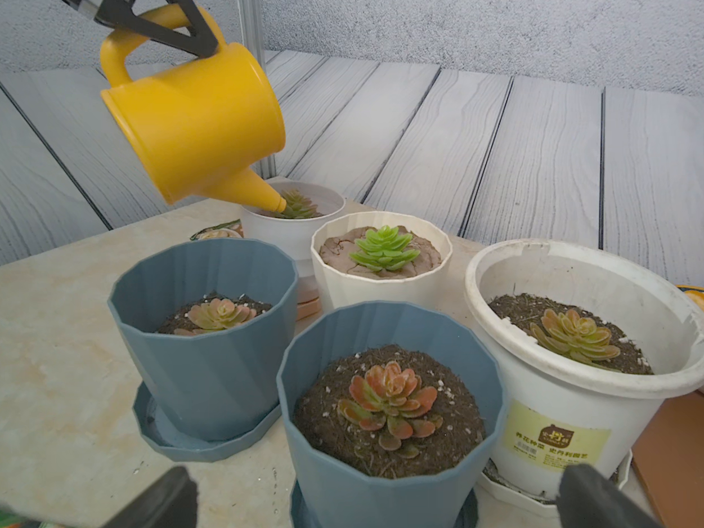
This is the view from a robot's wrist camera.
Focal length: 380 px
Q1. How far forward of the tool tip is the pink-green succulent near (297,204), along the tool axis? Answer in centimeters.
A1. 37.0 cm.

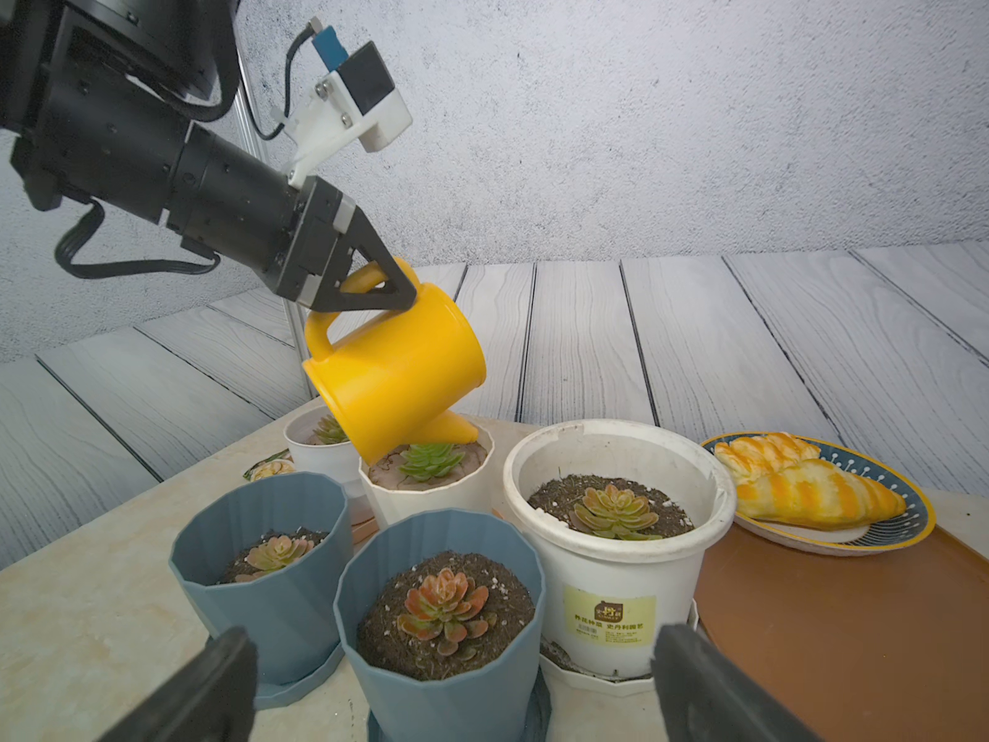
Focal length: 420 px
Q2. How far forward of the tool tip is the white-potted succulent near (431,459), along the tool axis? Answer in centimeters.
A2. 26.9 cm.

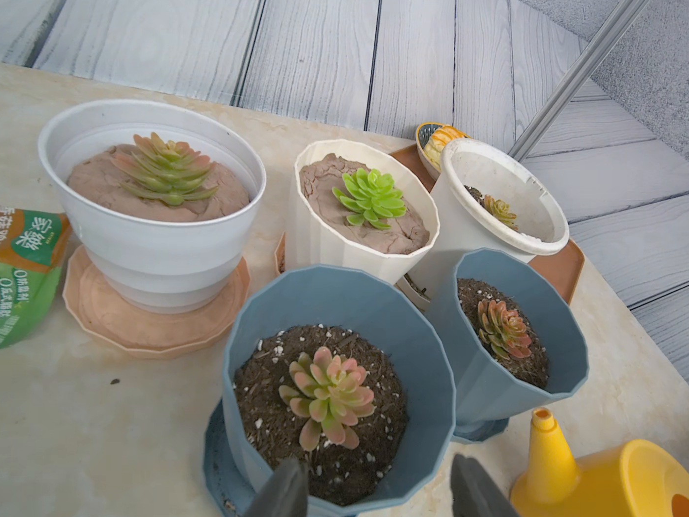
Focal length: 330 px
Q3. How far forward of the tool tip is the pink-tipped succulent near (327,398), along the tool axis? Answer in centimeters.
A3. 9.2 cm.

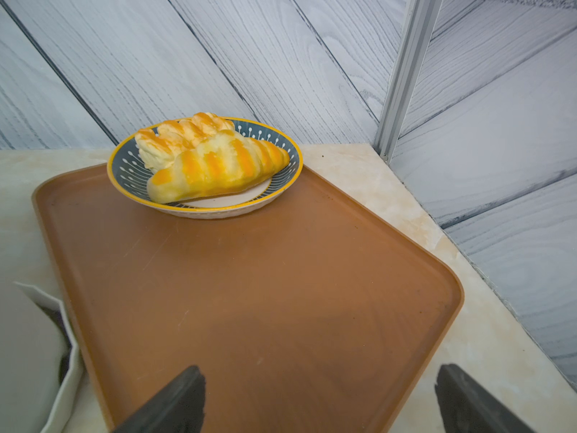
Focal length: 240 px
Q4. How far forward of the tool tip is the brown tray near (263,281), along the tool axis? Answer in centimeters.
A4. 11.1 cm.

